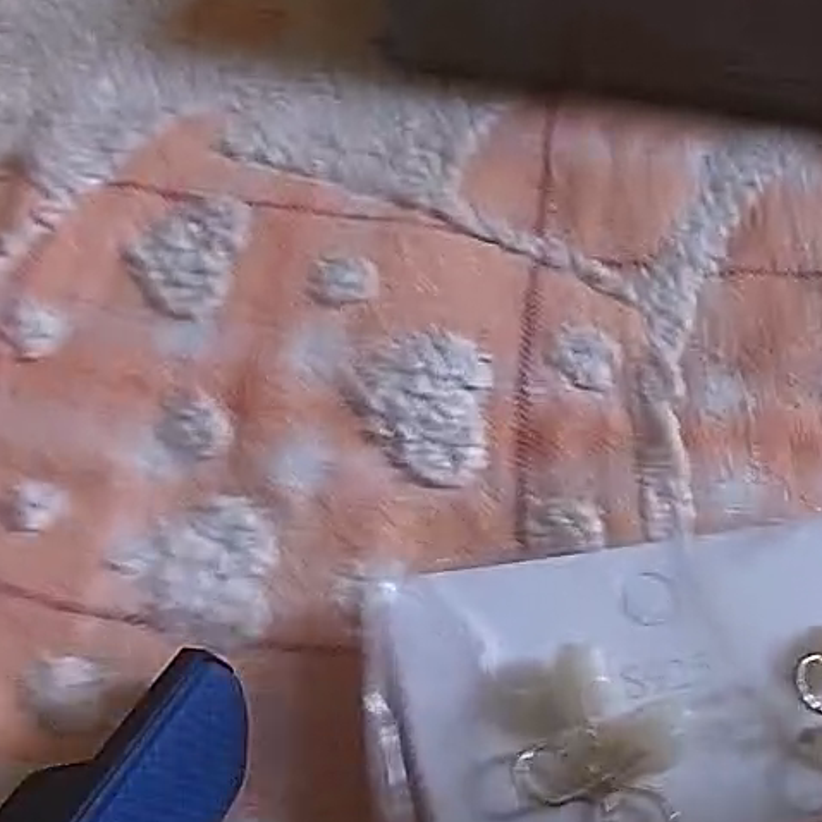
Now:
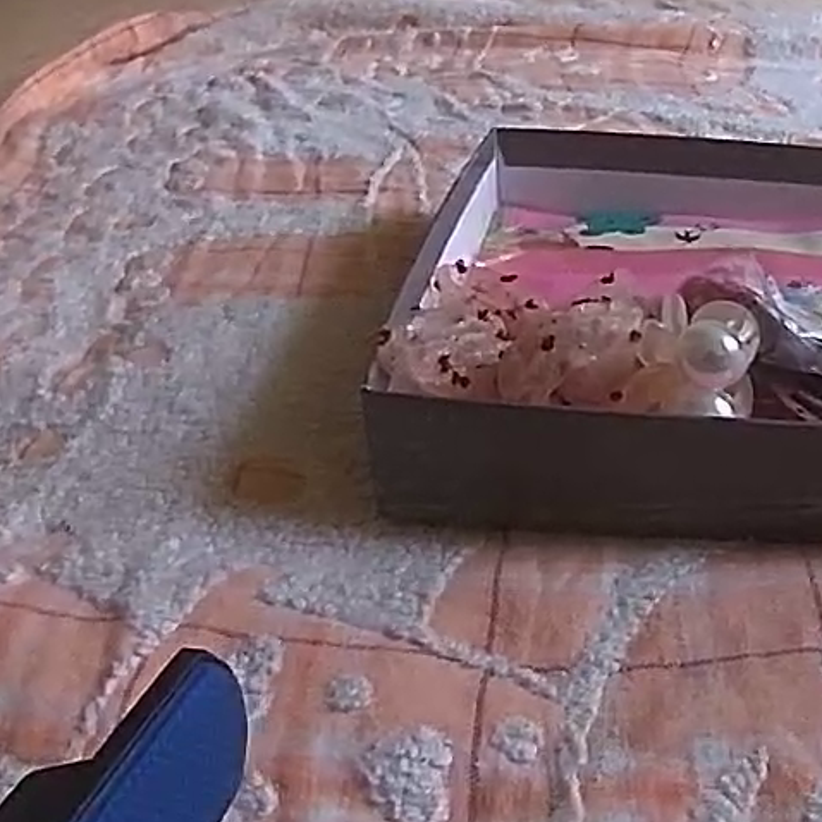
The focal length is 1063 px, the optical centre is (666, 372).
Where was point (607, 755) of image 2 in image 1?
[712, 387]
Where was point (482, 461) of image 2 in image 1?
out of view
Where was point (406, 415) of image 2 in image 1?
out of view
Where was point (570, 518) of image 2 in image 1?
[641, 78]
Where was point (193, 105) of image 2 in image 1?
out of view
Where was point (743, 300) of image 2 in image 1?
out of view
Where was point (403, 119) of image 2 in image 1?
out of view
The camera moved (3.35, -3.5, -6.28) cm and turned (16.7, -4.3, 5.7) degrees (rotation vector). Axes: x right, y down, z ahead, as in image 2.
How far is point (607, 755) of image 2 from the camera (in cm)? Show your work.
Same point in image 1: (712, 387)
Lens distortion: too large to triangulate
Depth by eye ≈ 21.4 cm
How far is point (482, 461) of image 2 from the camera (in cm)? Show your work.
Same point in image 1: out of view, so can't triangulate
Depth by eye ≈ 26.6 cm
